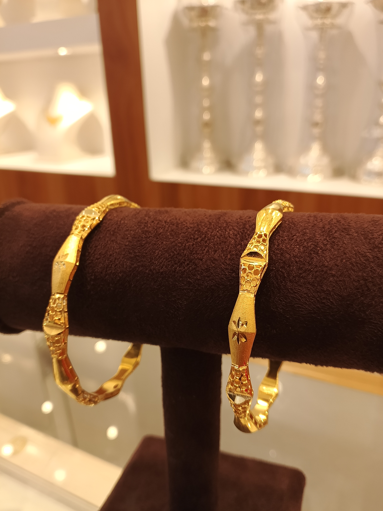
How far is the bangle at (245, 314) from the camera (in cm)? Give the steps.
Endpoints: (265, 206), (248, 431)
Physical size: about 6.9 cm
Size in the image = sqrt((265 - 248)^2 + (431 - 206)^2) = 226 px
Focal length: about 400 px
Distance = focal length * physical size / size in the image = 400 * 6.9 / 226 = 12.2 cm
